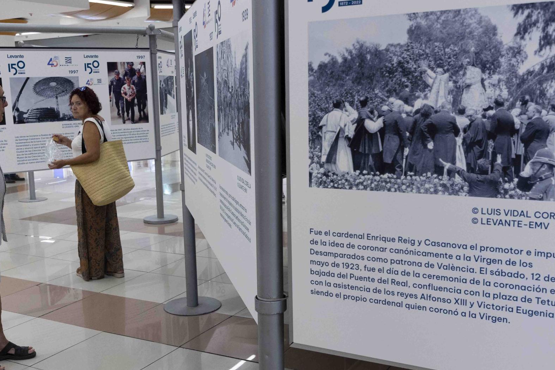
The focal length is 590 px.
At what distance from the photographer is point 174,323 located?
4.03m

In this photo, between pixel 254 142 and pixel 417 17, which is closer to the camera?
pixel 417 17

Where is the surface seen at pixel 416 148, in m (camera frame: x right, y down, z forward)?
(0.30, -0.08, 1.30)

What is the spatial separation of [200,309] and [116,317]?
1.96ft

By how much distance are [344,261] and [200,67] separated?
4.96 ft

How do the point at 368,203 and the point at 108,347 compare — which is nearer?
the point at 368,203

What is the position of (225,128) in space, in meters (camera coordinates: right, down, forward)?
(-0.19, -0.20, 2.14)

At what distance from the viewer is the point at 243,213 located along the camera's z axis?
74.2 inches

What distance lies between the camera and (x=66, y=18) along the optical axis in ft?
50.1

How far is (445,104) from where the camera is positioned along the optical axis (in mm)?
1256

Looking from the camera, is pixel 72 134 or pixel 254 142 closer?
pixel 254 142

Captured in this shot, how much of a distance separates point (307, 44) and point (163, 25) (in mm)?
18674

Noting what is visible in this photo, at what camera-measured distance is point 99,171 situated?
479 cm

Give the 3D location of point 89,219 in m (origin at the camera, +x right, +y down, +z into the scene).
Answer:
(-1.60, 0.30, 4.99)

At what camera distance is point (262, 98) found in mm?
1537

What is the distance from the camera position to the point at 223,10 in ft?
6.83

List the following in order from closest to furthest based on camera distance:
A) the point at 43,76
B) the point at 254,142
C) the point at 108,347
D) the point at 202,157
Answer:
the point at 254,142, the point at 202,157, the point at 108,347, the point at 43,76

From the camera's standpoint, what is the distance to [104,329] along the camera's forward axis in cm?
392

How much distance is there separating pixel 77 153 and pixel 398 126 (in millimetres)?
4053

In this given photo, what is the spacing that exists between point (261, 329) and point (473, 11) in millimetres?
981

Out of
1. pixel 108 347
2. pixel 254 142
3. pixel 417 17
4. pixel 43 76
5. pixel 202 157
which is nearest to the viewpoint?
pixel 417 17

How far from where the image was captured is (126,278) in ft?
16.9

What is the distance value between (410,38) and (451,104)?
0.55ft
